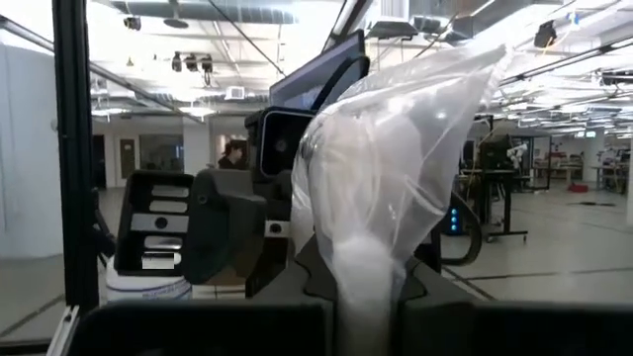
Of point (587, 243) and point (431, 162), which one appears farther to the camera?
point (587, 243)

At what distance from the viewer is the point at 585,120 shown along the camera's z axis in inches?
203.55

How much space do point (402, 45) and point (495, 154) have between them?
184.8 centimetres

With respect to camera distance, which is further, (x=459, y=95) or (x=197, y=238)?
(x=197, y=238)

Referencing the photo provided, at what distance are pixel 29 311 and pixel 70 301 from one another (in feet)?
8.700

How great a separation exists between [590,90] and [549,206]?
6.238 ft

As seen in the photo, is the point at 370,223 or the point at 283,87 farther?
the point at 283,87

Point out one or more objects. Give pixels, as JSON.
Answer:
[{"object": "crumpled clear plastic bag", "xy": [397, 169]}]

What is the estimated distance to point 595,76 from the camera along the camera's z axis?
488.7 centimetres

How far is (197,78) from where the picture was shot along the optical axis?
4681 mm

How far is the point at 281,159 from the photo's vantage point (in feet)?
0.694

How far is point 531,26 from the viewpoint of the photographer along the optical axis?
12.588ft

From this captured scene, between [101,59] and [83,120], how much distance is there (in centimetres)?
474.9

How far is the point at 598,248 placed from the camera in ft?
12.134

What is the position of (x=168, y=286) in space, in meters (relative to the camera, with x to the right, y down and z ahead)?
(-0.194, 0.140, 0.419)

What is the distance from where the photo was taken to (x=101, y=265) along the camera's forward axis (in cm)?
51.8

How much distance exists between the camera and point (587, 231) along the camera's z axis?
174.43 inches

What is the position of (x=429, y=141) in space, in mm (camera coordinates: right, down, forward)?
(29, -10, 82)
